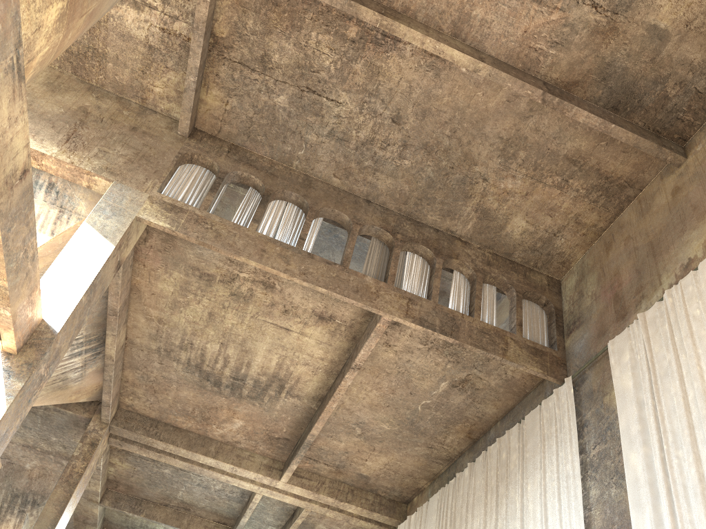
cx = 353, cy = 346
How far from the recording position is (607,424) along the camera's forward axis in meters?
9.40

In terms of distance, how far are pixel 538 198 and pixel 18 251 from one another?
8.77 metres

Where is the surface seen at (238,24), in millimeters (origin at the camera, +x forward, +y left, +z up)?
(9927, 1870, 5279)

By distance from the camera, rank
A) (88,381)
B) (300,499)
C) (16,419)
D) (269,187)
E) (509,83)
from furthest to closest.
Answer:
(300,499) → (88,381) → (269,187) → (509,83) → (16,419)

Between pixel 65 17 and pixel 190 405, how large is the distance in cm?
1013

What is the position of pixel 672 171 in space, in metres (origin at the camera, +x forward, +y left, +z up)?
(10.21, -5.39, 2.94)

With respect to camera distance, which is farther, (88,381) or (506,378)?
(88,381)

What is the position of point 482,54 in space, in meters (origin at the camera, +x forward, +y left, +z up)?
(9.53, -2.04, 4.60)

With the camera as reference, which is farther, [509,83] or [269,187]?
[269,187]

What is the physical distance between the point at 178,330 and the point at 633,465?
8.94m

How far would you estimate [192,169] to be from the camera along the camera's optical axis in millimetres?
11276

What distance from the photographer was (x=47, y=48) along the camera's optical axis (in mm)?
5995

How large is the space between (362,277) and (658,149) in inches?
208

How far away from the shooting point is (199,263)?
11111 millimetres

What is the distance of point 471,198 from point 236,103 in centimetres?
471

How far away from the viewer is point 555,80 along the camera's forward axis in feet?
31.9

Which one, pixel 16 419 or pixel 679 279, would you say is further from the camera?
pixel 679 279

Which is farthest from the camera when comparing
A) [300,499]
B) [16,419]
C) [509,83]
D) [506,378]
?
[300,499]

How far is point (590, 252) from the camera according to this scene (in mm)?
11950

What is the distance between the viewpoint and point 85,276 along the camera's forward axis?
344 inches

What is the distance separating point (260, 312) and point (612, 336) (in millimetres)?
6406

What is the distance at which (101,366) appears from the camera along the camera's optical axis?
46.2ft

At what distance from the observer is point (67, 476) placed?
46.4ft
